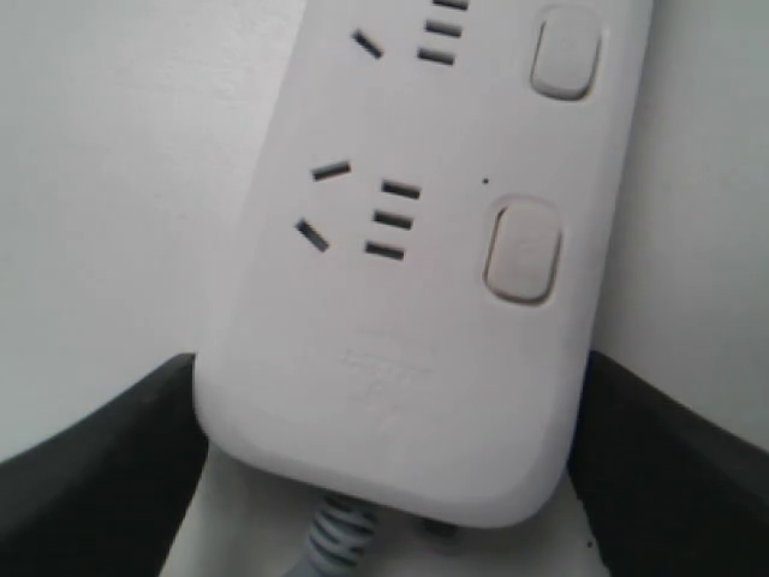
Query: Which of the power strip at (397, 354) and the switch at (570, 41) has the smaller distance to the fingertips?
Result: The power strip.
